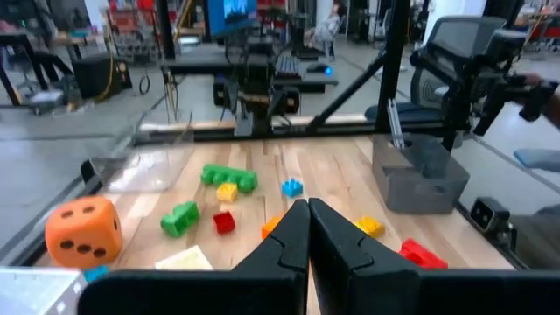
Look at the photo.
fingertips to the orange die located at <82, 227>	16.5 in.
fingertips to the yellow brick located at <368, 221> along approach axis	12.6 in.
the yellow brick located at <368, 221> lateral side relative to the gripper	Right.
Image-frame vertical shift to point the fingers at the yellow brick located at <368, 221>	Down.
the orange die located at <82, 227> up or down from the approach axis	Down.
